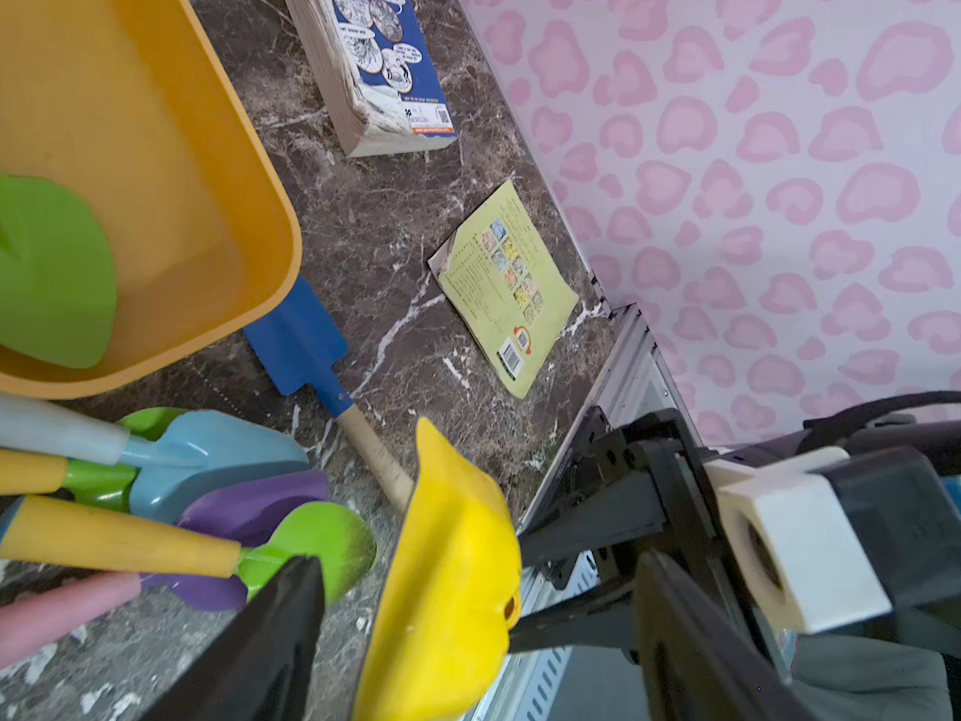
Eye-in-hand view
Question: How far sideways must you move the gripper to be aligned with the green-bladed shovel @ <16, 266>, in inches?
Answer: Roughly 9.1 inches left.

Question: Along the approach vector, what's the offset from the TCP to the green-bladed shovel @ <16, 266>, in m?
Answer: It's 0.160 metres.

